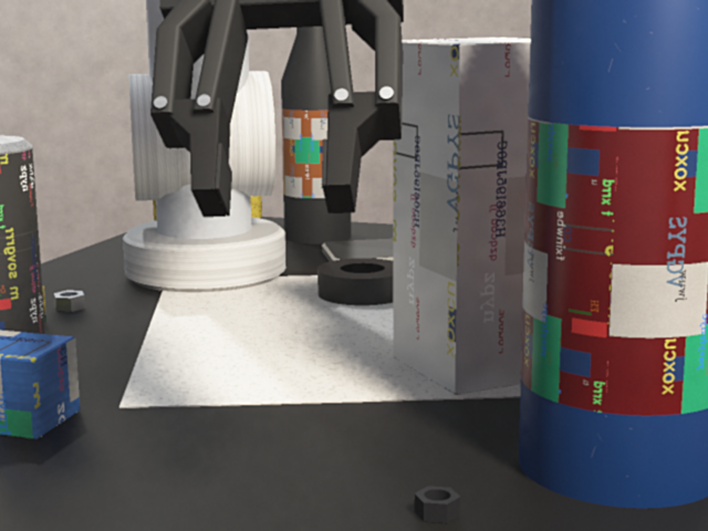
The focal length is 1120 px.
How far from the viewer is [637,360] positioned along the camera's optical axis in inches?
17.67

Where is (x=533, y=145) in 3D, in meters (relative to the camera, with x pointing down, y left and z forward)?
(-0.049, -0.074, 0.465)

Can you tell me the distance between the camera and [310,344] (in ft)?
2.24

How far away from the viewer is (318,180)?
0.96 meters

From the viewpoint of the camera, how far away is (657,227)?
1.431ft

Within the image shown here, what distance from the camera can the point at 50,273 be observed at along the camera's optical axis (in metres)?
0.87

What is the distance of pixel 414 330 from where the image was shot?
0.63 meters

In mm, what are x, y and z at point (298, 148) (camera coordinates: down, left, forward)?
(-100, 48, 958)

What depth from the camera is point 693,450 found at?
0.46 meters

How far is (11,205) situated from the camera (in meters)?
0.58

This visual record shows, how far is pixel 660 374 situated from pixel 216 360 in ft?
0.94

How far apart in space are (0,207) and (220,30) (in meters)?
0.24

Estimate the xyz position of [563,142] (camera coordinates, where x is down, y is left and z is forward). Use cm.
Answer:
(-4.9, -8.2, 44.5)

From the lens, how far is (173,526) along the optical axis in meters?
0.45

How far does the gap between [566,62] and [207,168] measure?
154mm
